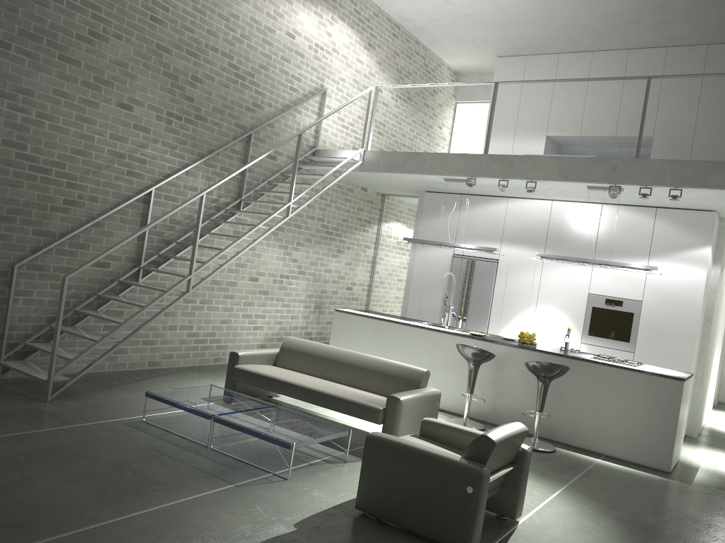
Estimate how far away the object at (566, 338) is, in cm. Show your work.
Opposite edges: (568, 327), (565, 353)
Physical span ≈ 32.1 cm
Span in pixels = √((568 - 565)² + (353 - 327)²) = 26 px
Focal length ≈ 630 px
Depth = focal length × physical span / span in pixels = 630 × 32.1 / 26 = 777.8 cm
